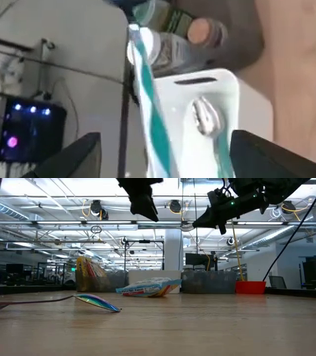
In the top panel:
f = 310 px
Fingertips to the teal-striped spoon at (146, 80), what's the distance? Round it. Approx. 4 centimetres
